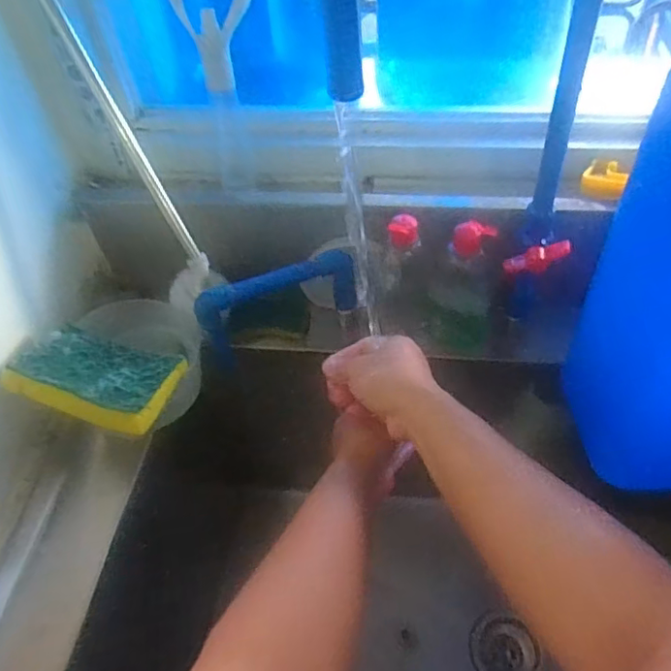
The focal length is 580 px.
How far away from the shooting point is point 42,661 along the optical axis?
19.50 inches

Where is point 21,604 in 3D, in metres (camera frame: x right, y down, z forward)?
(-0.289, 0.251, 0.531)

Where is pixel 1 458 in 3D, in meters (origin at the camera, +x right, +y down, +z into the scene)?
(-0.341, 0.129, 0.600)

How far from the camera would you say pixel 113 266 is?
0.758 m

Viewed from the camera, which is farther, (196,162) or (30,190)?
(196,162)

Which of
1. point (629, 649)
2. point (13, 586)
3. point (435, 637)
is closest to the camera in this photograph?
point (629, 649)

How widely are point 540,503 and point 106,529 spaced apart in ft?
1.400

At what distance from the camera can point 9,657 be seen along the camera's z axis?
1.647ft

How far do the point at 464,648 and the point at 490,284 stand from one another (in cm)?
52.0

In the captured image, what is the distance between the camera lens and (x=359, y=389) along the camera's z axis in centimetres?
45.9

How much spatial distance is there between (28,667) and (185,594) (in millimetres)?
192

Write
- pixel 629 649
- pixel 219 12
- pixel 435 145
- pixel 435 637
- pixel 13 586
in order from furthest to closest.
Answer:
pixel 435 637
pixel 435 145
pixel 219 12
pixel 13 586
pixel 629 649

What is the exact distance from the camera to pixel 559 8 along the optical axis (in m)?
0.694

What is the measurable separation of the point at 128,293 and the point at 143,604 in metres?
0.392

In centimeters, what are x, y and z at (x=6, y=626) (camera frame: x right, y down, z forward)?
(-29.6, 26.5, 51.8)

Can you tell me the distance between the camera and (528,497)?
35.6cm

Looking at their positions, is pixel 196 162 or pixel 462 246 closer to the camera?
pixel 462 246

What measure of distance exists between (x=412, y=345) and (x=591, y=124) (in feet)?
1.244

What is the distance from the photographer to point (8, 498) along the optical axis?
58.2 centimetres

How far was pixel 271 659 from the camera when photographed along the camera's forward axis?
29.0cm

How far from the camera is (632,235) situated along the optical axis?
45.1cm

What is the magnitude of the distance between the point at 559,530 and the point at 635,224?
0.250 metres

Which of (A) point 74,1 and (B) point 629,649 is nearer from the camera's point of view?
(B) point 629,649
